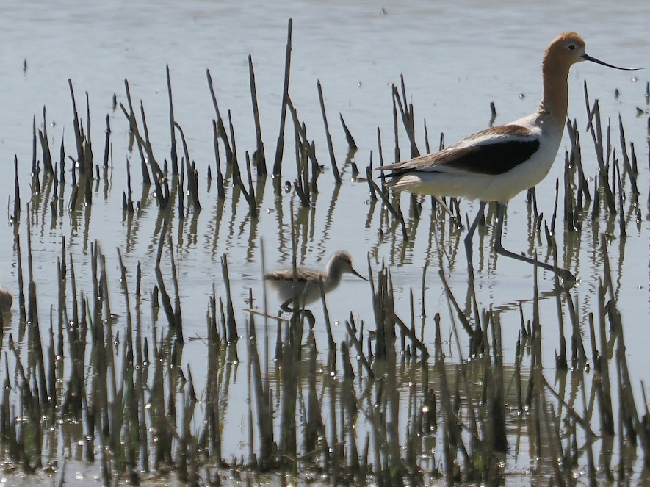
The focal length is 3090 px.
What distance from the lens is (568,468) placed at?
9183 mm

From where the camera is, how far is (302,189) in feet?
59.3

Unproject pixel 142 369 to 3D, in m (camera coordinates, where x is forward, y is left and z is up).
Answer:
(9.95, 0.59, -0.41)

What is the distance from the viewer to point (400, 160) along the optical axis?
62.3ft

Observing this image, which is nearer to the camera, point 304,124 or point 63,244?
point 63,244

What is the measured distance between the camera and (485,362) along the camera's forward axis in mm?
10097

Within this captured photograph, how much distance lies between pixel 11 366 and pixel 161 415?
2511mm

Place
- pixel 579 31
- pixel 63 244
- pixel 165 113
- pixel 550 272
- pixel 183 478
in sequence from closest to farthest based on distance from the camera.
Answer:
pixel 183 478 → pixel 63 244 → pixel 550 272 → pixel 165 113 → pixel 579 31

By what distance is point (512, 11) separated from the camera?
30838 millimetres

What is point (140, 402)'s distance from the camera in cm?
1005

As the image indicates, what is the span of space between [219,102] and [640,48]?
6.45m

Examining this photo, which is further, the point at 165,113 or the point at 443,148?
the point at 165,113

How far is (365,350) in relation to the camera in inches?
511

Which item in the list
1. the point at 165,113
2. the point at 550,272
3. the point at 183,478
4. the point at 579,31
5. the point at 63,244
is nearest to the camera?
the point at 183,478

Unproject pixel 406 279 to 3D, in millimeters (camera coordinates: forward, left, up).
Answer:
(15369, -405, -179)

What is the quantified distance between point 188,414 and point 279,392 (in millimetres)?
1408

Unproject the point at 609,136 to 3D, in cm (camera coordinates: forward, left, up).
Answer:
(1840, -169, 63)

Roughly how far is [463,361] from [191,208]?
823 cm

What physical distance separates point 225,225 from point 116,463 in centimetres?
795

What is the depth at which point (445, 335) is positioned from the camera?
1344cm

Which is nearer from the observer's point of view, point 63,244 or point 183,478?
point 183,478

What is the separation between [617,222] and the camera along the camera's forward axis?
1784 centimetres

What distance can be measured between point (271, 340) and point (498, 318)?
9.79ft
